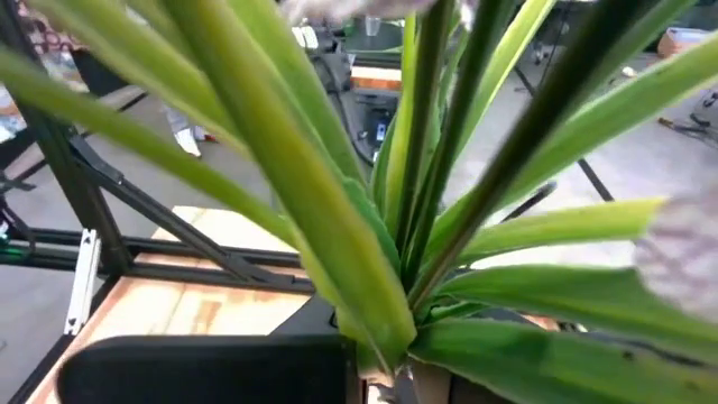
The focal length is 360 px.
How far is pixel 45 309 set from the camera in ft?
1.840

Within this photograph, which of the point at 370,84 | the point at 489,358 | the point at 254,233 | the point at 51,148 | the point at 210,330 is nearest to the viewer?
the point at 489,358

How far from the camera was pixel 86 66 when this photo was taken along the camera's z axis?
279.4 cm

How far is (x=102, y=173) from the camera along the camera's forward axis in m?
0.483

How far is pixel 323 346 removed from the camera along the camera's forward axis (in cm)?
3.7

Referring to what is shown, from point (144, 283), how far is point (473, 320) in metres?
0.669

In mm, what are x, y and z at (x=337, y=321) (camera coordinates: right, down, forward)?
(-3, 21, 62)

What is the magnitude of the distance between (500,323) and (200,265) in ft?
2.121

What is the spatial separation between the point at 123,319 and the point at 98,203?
0.180 meters

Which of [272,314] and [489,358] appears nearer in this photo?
[489,358]

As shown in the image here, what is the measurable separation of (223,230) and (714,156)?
3.624m

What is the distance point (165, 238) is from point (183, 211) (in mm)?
91

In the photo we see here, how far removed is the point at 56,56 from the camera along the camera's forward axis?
2.608m

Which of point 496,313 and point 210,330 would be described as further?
point 210,330

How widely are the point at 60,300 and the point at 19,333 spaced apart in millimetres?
62

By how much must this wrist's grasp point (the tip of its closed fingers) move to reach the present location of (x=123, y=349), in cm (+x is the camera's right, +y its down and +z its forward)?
(-3.3, -0.4, -7.5)

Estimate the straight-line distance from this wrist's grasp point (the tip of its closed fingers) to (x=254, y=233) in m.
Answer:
0.632

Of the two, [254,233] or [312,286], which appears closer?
[312,286]

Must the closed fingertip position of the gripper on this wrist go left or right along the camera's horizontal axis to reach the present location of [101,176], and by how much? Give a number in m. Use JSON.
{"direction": "left", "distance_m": 0.355}

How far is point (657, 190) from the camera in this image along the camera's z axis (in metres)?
2.332

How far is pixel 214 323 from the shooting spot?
1.813ft

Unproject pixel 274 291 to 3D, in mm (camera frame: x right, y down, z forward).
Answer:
(-137, 154, 604)

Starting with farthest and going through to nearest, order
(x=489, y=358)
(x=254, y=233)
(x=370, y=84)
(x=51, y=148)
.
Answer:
(x=370, y=84), (x=254, y=233), (x=51, y=148), (x=489, y=358)

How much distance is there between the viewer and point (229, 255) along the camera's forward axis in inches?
22.77

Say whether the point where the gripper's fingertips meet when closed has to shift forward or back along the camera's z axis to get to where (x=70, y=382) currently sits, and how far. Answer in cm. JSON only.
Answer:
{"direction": "back", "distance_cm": 7.5}

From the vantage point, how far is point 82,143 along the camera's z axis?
1.535 feet

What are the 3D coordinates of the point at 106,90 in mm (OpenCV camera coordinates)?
(-2079, -895, 2988)
